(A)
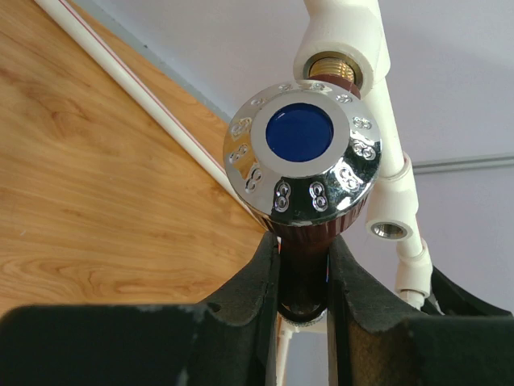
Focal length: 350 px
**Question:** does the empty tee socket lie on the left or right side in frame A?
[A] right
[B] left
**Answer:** [A]

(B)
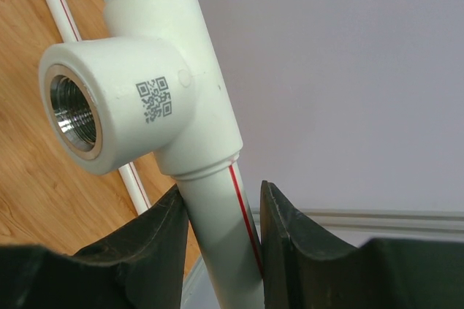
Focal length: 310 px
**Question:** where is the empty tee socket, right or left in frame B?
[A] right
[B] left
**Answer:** [B]

